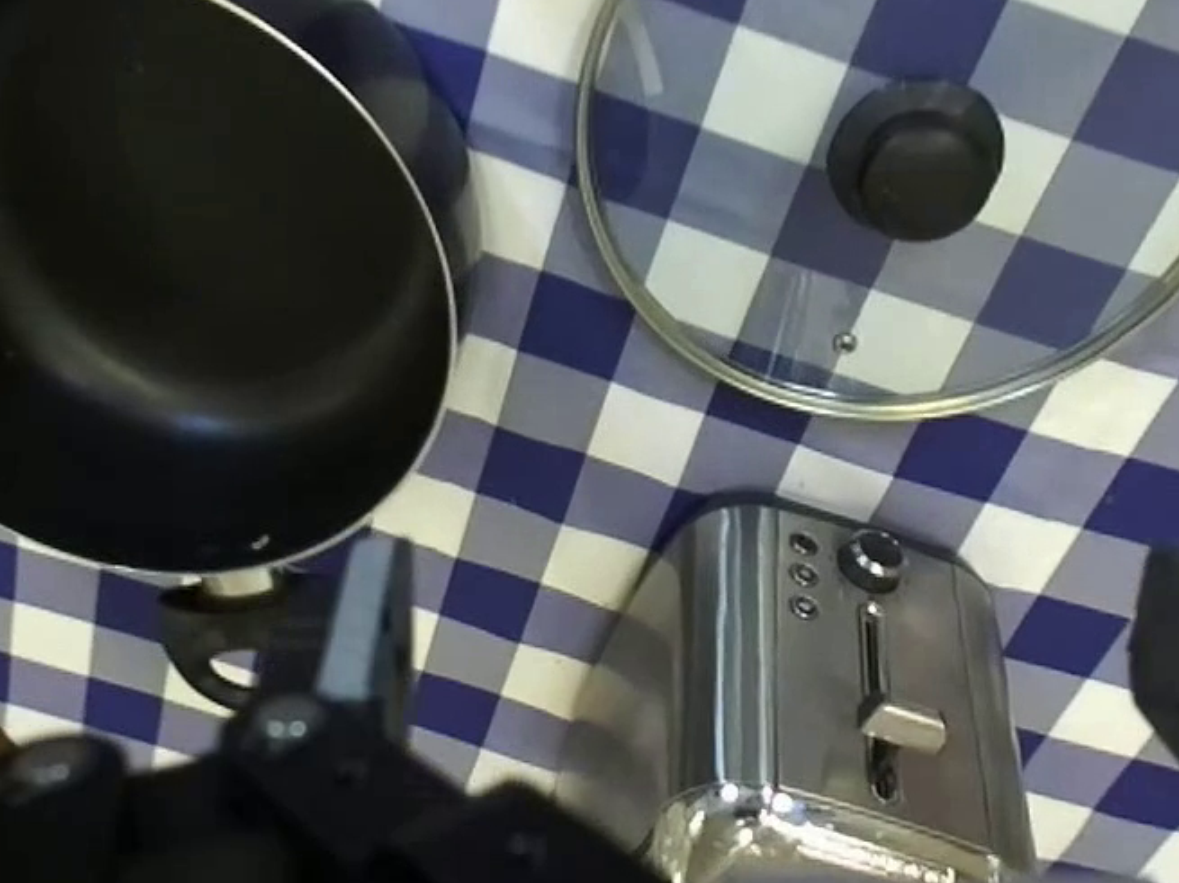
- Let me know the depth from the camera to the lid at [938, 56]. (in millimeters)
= 482
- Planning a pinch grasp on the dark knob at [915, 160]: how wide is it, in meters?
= 0.059
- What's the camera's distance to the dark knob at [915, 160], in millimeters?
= 450
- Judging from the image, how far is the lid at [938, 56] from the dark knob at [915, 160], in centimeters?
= 5.8
